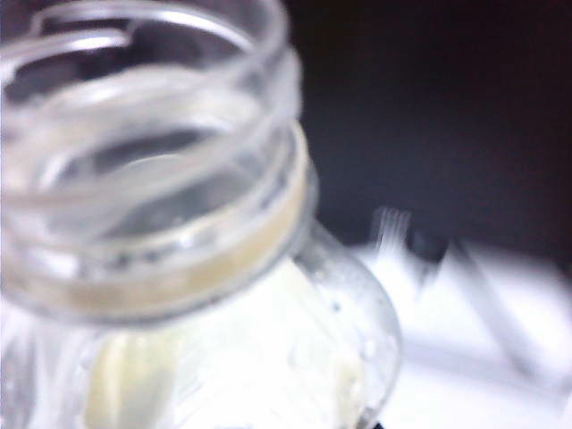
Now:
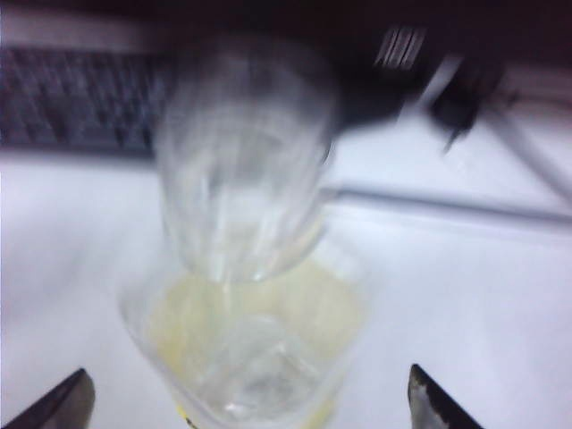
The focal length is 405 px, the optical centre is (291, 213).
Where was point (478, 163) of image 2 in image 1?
[443, 300]
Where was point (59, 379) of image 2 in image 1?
out of view
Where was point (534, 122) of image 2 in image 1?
[493, 262]
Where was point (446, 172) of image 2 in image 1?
[416, 306]
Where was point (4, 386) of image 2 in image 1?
out of view
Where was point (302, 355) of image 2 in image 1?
out of view
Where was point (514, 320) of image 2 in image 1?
out of view
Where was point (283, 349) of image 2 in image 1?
out of view
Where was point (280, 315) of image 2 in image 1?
out of view
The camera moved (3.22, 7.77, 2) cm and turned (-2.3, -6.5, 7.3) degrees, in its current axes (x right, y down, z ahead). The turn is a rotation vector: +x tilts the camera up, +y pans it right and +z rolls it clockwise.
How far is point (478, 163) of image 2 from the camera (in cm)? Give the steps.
Same point in image 1: (443, 300)
Lens distortion: small
Without the rotation = (443, 300) rotated by (2.3, 6.5, -7.3) degrees = (506, 263)
Parallax in y = 263 - 163 = 100 px
Pixels from centre = 263 - 213 = 50 px
Depth = (focal length × move down - pixels from centre × move ahead) / parallax = (405 × 7.77 - 50 × 2) / 100 = (3146.85 - 100) / 100 = 3046.85 / 100 = 30.5 cm
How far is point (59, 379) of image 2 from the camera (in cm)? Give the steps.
Same point in image 1: out of view, so can't triangulate
Depth ≈ 21.1 cm
